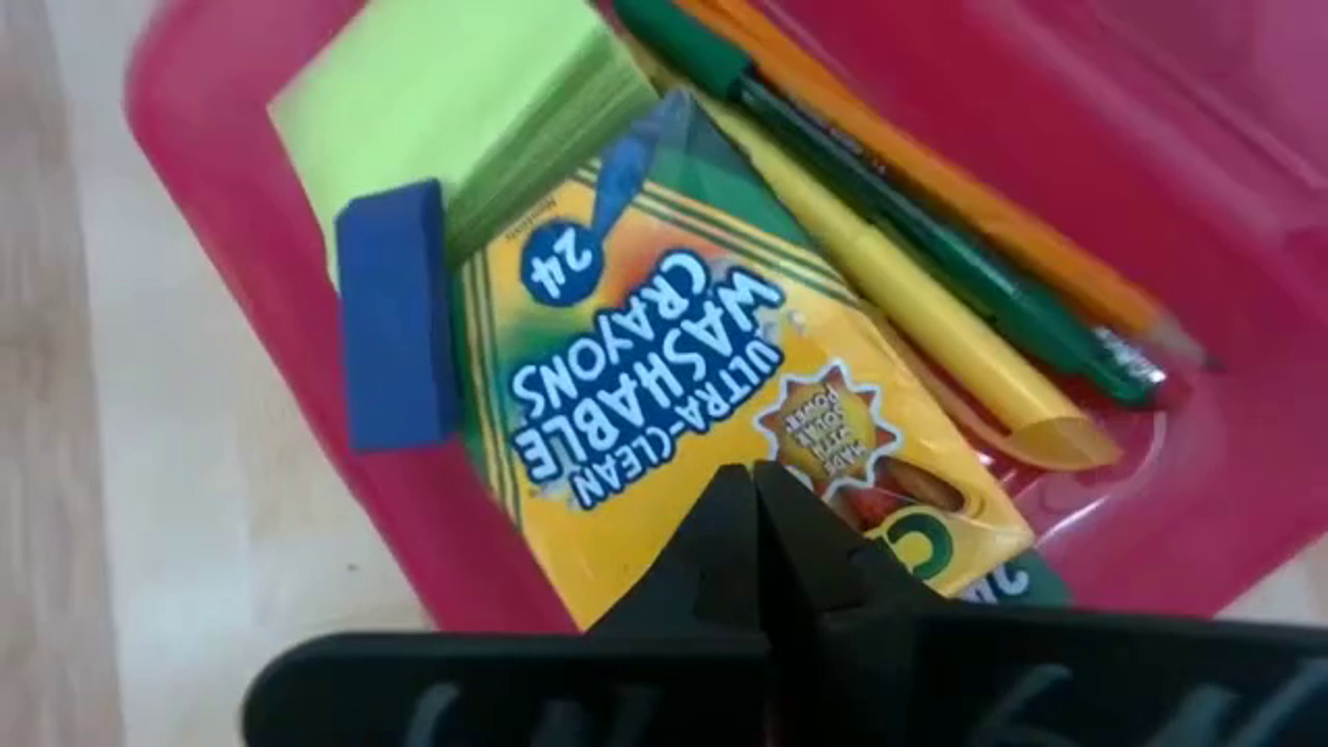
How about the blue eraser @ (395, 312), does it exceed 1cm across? Yes.
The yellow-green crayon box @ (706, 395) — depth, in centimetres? I'd say 12.1cm.
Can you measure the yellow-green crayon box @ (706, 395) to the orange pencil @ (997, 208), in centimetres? The distance is about 7.2cm.
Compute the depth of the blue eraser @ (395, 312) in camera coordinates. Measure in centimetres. About 12.6cm.
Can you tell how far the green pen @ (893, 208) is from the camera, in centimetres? 13.6cm from the camera.
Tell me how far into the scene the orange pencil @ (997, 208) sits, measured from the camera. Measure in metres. The camera is 0.135m from the orange pencil @ (997, 208).
